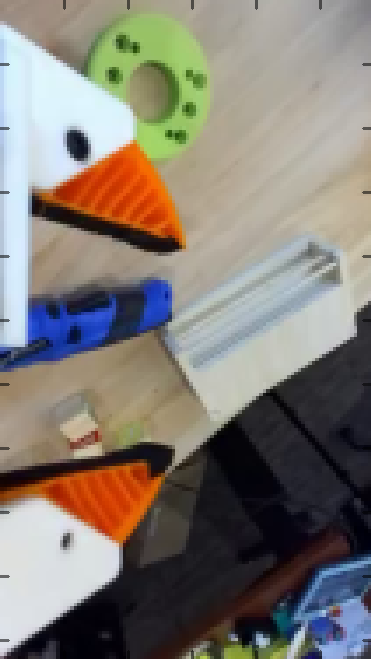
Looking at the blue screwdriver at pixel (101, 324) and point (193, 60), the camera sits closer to point (193, 60).
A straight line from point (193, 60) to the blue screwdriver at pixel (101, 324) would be 201 mm long.
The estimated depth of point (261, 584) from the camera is 1150 mm.
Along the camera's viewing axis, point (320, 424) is 2228 mm out.
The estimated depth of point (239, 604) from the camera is 1123 mm.
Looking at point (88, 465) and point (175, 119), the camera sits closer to point (88, 465).
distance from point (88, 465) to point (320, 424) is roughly 2236 mm
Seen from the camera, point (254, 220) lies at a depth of 404 mm.
